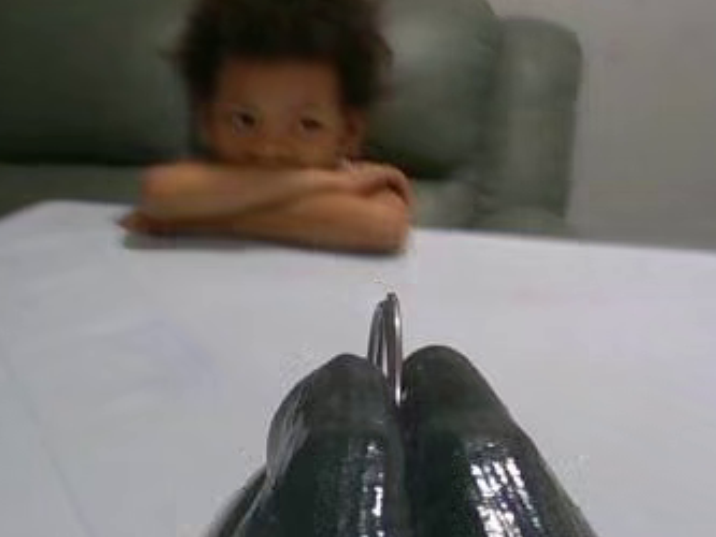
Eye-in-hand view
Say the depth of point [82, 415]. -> about 42.4 cm
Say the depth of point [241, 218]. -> about 80.1 cm
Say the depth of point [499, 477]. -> about 6.8 cm
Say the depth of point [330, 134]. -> about 81.9 cm
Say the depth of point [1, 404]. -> about 42.8 cm
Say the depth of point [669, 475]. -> about 40.5 cm
